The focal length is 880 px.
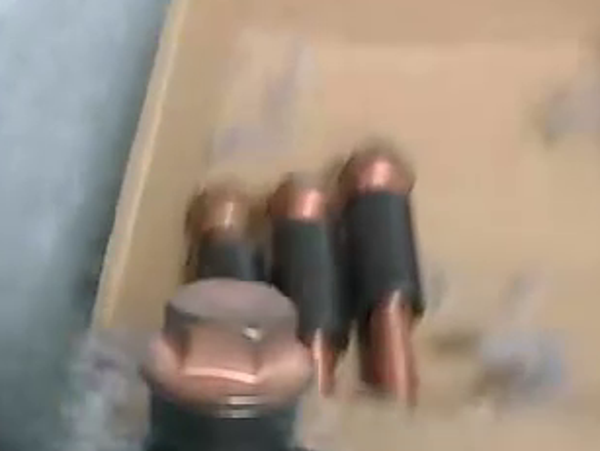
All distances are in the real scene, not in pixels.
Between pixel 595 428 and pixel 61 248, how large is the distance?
0.493 feet

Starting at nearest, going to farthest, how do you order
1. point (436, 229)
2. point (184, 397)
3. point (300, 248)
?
point (184, 397)
point (300, 248)
point (436, 229)

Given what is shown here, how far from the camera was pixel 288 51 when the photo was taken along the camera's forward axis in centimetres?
28.9

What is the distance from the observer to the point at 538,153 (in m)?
0.259

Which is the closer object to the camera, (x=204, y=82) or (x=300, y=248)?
(x=300, y=248)

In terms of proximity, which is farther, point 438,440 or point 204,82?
point 204,82

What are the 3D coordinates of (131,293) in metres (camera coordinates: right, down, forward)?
(-0.034, 0.014, 0.178)

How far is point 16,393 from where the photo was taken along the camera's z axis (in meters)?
0.214

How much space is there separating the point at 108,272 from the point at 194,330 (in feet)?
0.249

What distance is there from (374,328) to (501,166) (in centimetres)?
7.4

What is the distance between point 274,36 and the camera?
0.291m

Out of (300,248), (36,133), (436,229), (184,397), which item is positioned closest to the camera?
(184,397)

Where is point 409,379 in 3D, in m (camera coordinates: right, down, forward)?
(0.025, 0.036, 0.203)

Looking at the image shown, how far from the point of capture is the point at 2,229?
0.817ft

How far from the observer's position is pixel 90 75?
0.291m

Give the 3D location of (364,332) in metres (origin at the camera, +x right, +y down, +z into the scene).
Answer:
(0.016, 0.026, 0.212)

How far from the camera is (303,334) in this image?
20.3 centimetres

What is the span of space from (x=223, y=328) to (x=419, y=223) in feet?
0.491

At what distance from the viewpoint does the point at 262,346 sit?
0.329 ft

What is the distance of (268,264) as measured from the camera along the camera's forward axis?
0.222 meters

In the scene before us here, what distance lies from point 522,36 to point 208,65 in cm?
10.3

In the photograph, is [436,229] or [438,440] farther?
[436,229]

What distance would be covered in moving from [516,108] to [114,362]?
0.159 meters
